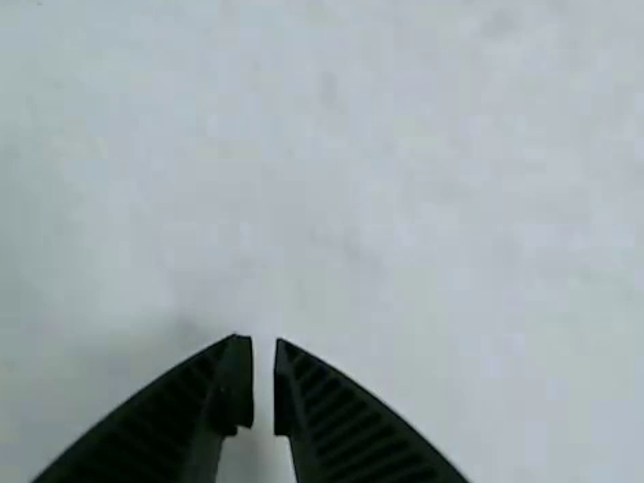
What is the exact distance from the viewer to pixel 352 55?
147 millimetres

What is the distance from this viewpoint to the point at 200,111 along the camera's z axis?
0.484 feet

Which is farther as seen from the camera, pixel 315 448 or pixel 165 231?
pixel 165 231

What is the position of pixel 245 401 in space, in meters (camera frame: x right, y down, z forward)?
(-0.015, 0.031, 0.120)

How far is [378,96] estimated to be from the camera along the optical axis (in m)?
0.146

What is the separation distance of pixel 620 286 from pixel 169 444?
0.100 metres

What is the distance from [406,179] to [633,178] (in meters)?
0.048

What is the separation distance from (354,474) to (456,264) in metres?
0.062

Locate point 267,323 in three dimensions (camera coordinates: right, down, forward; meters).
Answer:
(-0.012, 0.019, 0.141)

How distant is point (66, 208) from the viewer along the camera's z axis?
14.6 cm

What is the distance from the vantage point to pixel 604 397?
0.446 feet

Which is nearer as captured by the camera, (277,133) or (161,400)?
(161,400)

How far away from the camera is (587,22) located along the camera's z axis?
0.146 m

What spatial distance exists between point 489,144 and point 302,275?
51 millimetres

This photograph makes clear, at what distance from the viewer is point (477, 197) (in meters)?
0.142

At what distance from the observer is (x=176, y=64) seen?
0.489 ft

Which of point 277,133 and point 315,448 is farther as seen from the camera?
point 277,133

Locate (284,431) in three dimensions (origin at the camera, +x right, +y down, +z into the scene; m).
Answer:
(-0.007, 0.036, 0.116)

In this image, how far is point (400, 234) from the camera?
14.2cm

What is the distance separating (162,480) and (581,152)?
0.110 meters
